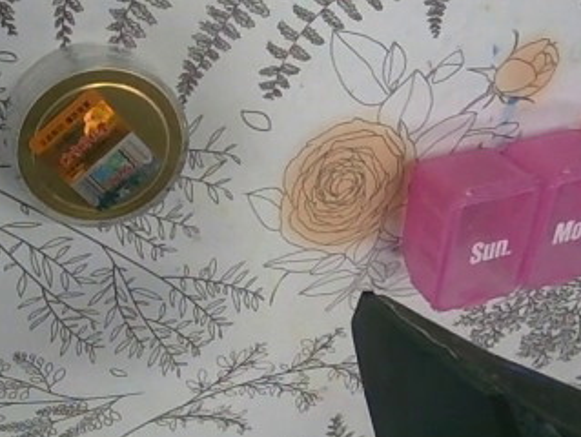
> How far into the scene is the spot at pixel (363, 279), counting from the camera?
approx. 22.2 cm
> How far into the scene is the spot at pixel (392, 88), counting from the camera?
approx. 19.0 cm
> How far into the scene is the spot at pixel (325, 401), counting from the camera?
approx. 24.5 cm
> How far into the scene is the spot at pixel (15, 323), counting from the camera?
approx. 18.0 cm
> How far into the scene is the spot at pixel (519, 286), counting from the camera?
approx. 21.4 cm
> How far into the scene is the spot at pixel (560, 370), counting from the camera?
approx. 28.7 cm
